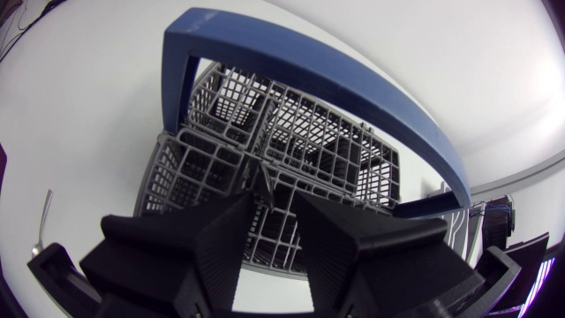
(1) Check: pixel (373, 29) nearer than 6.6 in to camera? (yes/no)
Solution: no
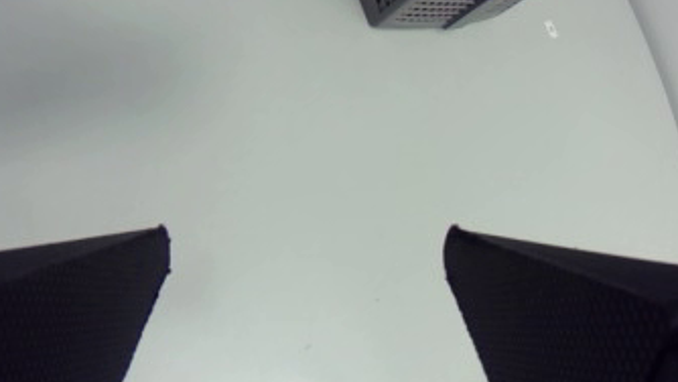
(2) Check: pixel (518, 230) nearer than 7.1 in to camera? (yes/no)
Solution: no
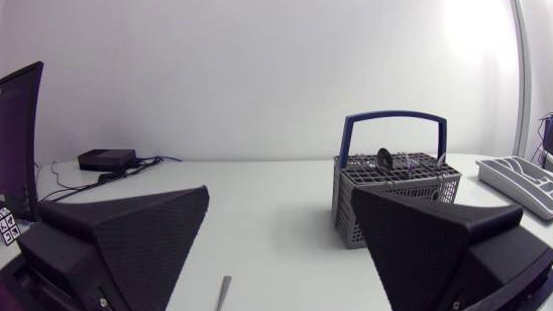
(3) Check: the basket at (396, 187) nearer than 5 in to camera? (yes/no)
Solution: no
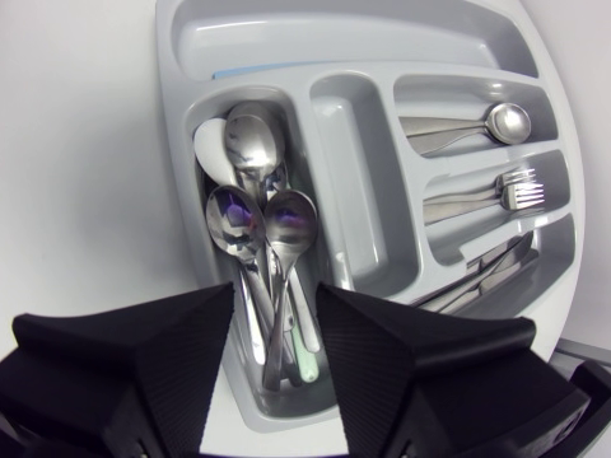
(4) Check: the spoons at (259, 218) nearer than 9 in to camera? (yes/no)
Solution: yes
